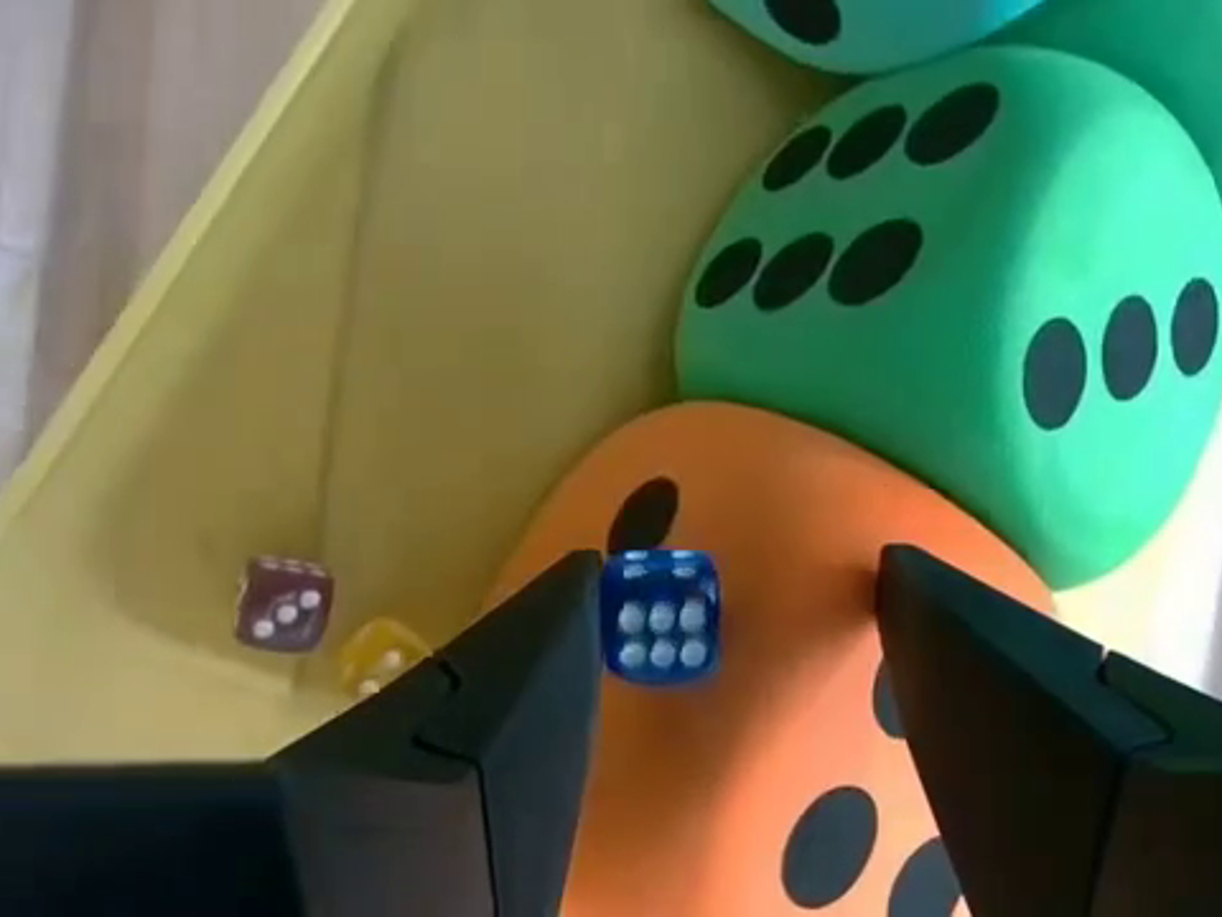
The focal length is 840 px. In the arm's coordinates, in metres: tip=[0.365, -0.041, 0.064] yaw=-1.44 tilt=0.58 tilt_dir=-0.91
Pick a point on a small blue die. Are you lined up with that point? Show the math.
Small blue die: at (663, 615)
Spot straight below the gripper: (749, 597)
Error right in the image: about -0.014 m
Error up in the image: about 0.000 m
Image right, in the arm's axes = (cos(yaw), sin(yaw)) = (cos(-1.44), sin(-1.44)) = (0.130, -0.991)
Image up, in the arm's axes = (-sin(yaw), cos(yaw)) = (0.991, 0.130)
Move = error right * image right + error up * image up = -0.014 * (0.130, -0.991) + 0.000 * (0.991, 0.130) = (-0.002, 0.014) m
Goal = tip + move = (0.365, -0.041) + (-0.002, 0.014) = (0.363, -0.027) m
Distance to move = sqrt((-0.002)^2 + 0.014^2) = 0.014 m
Lined up (within 0.02 m)? 0.014 < 0.02, so yes
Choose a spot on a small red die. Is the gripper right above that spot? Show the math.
Small red die: at (276, 604)
Spot straight below the gripper: (749, 597)
Error right in the image: about -0.053 m
Error up in the image: about -0.010 m
Image right, in the arm's axes = (cos(yaw), sin(yaw)) = (cos(-1.44), sin(-1.44)) = (0.130, -0.991)
Image up, in the arm's axes = (-sin(yaw), cos(yaw)) = (0.991, 0.130)
Move = error right * image right + error up * image up = -0.053 * (0.130, -0.991) + (-0.010) * (0.991, 0.130) = (-0.017, 0.051) m
Goal = tip + move = (0.365, -0.041) + (-0.017, 0.051) = (0.348, 0.010) m
Distance to move = sqrt((-0.017)^2 + 0.051^2) = 0.054 m
Lined up (within 0.02 m)? 0.054 >= 0.02, so no
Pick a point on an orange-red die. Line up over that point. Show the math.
Orange-red die: at (711, 762)
Spot straight below the gripper: (749, 597)
Error right in the image: about -0.007 m
Error up in the image: about -0.020 m
Image right, in the arm's axes = (cos(yaw), sin(yaw)) = (cos(-1.44), sin(-1.44)) = (0.130, -0.991)
Image up, in the arm's axes = (-sin(yaw), cos(yaw)) = (0.991, 0.130)
Move = error right * image right + error up * image up = -0.007 * (0.130, -0.991) + (-0.020) * (0.991, 0.130) = (-0.021, 0.004) m
Goal = tip + move = (0.365, -0.041) + (-0.021, 0.004) = (0.344, -0.037) m
Distance to move = sqrt((-0.021)^2 + 0.004^2) = 0.021 m
Lined up before moving (within 0.02 m)? 0.021 >= 0.02, so no
